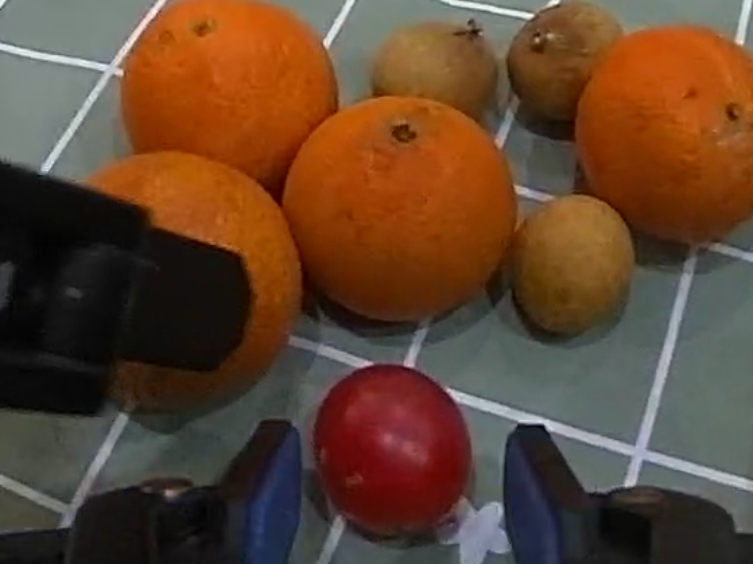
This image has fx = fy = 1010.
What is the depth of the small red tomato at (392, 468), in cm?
16.7
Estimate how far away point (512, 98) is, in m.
0.230
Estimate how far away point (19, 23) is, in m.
0.251
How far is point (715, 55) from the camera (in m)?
0.188
